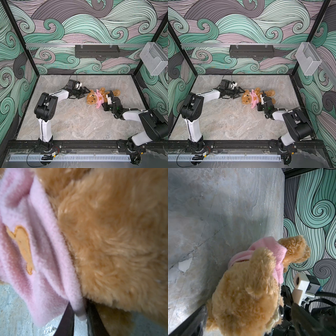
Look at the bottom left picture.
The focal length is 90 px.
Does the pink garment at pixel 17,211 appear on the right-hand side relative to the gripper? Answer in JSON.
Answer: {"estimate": false}
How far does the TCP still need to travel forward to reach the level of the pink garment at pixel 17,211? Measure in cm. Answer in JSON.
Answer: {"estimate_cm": 0.9}
